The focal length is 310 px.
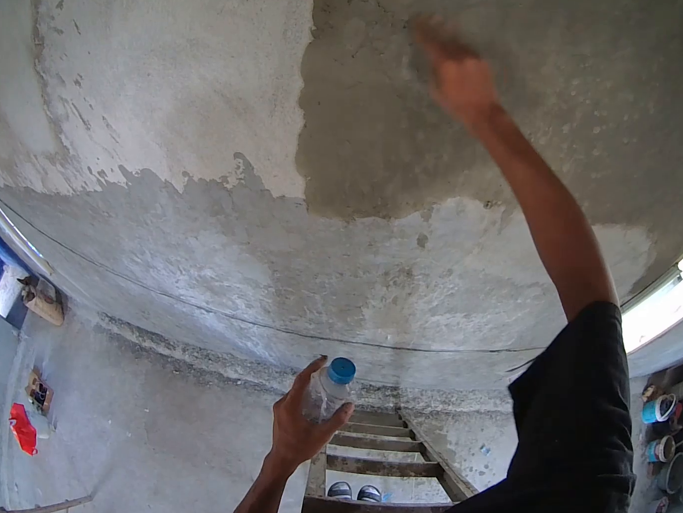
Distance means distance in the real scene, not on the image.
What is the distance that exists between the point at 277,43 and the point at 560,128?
46.3cm

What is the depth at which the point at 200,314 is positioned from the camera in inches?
57.06

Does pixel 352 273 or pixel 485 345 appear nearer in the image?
pixel 352 273

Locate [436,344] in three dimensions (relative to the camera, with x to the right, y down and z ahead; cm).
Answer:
(40.4, 37.9, 123.3)

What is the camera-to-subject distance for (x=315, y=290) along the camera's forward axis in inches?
38.72

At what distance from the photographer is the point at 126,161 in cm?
60.5

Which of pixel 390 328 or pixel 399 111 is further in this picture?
pixel 390 328

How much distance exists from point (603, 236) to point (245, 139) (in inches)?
33.38

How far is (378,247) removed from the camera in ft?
2.45

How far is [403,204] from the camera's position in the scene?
608 millimetres

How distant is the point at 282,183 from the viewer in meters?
0.60

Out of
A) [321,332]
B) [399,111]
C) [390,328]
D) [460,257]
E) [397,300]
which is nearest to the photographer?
[399,111]

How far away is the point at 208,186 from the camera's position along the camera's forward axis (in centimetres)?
64.3

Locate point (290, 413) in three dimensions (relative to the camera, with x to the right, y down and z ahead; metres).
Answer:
(-0.066, 0.201, 0.353)

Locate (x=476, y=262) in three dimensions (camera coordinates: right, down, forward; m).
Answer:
(0.343, 0.016, 0.732)

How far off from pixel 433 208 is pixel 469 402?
2.17 metres

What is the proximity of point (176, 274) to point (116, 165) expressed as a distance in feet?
1.95

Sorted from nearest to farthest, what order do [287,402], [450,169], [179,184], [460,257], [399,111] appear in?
1. [287,402]
2. [399,111]
3. [450,169]
4. [179,184]
5. [460,257]

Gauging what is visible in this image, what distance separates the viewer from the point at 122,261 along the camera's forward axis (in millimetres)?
1163

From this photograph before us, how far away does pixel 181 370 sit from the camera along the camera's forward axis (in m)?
2.20

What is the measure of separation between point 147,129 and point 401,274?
2.393 ft

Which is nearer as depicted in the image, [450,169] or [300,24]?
[300,24]

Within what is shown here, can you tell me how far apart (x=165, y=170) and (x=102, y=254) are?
968 mm
